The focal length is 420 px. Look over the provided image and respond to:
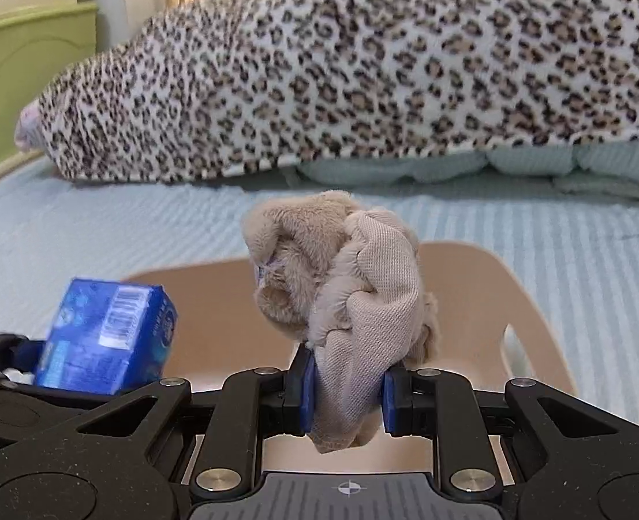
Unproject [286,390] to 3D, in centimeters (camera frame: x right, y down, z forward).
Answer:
(-0.8, 3.0, 9.8)

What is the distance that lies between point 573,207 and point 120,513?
621mm

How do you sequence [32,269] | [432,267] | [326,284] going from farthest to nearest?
[32,269] → [432,267] → [326,284]

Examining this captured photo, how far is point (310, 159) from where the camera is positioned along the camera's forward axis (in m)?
0.646

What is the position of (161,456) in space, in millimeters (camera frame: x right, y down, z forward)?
(-29, 35, 69)

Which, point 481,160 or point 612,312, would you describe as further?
point 481,160

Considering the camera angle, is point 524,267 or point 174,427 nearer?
point 174,427

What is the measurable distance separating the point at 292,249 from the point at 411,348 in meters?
0.045

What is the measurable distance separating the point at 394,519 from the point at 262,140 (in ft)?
2.122

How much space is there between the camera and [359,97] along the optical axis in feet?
1.854

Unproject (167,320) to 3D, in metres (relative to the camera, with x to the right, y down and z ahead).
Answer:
(-0.084, 0.033, 0.226)

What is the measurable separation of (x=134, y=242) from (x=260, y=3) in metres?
0.431

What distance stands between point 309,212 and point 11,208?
98.5 centimetres

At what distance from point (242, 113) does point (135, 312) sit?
0.497 metres

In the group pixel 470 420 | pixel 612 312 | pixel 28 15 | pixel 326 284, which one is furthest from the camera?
pixel 28 15

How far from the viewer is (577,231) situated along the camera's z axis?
47.6cm

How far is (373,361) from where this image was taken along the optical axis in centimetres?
11.0

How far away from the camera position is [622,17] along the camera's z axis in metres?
0.397

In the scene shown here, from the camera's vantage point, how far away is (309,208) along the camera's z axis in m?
0.130

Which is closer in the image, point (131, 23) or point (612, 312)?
point (612, 312)

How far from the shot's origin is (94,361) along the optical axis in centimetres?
19.3

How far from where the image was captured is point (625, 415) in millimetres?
251

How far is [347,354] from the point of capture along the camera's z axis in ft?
0.367
